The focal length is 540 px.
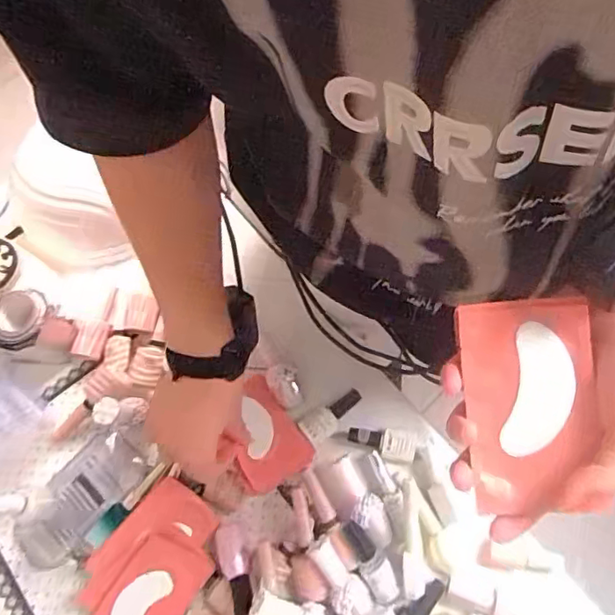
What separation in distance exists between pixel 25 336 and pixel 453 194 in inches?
18.35

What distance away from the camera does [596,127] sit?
0.223 meters

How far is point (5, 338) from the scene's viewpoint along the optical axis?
0.570m

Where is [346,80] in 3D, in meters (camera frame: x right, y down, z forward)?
(0.019, -0.109, 0.248)

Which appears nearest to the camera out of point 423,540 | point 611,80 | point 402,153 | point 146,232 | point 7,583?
point 611,80

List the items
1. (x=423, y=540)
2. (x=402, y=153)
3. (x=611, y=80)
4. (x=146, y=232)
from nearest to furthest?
(x=611, y=80)
(x=402, y=153)
(x=146, y=232)
(x=423, y=540)

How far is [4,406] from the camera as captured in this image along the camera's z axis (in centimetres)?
58.3

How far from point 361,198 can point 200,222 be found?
15.5 centimetres

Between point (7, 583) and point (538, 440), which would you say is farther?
point (7, 583)

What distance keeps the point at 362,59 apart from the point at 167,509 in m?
0.467

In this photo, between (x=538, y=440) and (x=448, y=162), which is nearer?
(x=448, y=162)

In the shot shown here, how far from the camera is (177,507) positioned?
55.5 cm

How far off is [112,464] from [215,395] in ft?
0.637

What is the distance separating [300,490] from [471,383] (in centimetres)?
31.1

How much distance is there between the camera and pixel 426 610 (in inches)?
20.55

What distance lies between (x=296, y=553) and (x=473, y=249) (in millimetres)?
369

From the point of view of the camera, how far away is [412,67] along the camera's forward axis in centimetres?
22.5

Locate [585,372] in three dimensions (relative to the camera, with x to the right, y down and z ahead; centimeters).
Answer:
(14.9, 3.5, 27.9)

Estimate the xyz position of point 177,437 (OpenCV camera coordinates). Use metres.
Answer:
(-0.112, 0.113, 0.507)

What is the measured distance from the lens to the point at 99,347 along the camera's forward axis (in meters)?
0.634

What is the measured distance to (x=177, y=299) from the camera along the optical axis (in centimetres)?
45.8

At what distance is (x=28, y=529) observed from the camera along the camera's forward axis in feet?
1.946

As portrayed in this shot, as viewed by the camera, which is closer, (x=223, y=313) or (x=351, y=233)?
(x=351, y=233)
